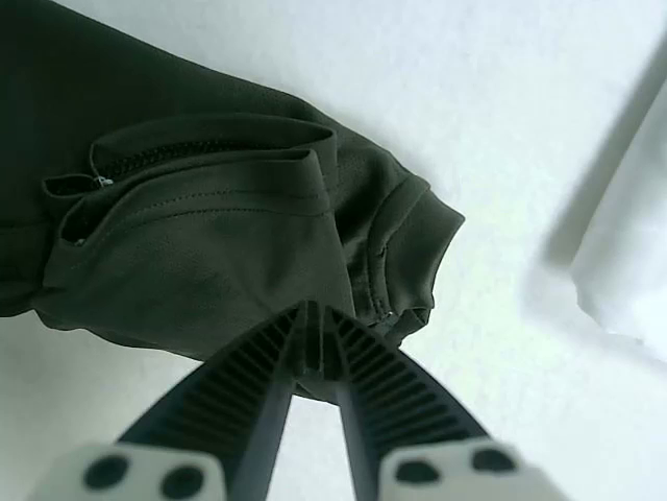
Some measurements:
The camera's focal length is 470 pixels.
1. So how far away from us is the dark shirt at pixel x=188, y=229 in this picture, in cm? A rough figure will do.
Roughly 18 cm
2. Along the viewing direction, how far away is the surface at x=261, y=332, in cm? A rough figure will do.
Roughly 11 cm
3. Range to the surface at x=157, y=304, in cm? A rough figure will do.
Roughly 18 cm
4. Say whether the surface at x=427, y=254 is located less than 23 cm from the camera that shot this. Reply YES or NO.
YES
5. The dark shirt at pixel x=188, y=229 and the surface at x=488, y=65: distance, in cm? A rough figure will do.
Roughly 13 cm
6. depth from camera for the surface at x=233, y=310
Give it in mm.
Roughly 185 mm
